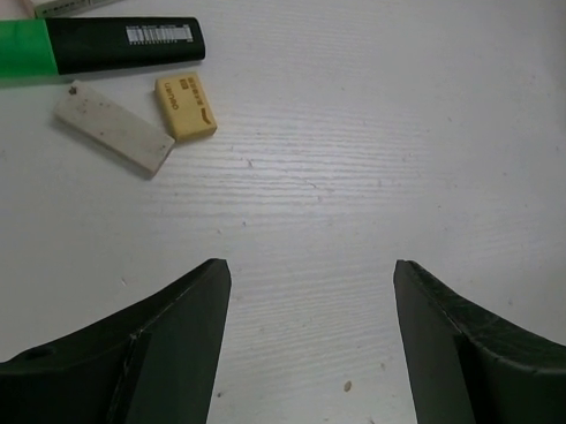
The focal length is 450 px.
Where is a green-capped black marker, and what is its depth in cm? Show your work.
Location: (75, 45)
Edge pixels: (84, 18), (86, 70)
Size in the image = √((86 − 84)² + (70 − 18)²) = 52 px
Real size ≈ 2.5 cm
Distance from the camera = focal length × real size ÷ size in the image = 450 × 2.5 ÷ 52 = 21.6 cm
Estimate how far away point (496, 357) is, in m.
0.066
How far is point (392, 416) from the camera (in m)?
0.259
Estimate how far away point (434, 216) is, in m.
0.293
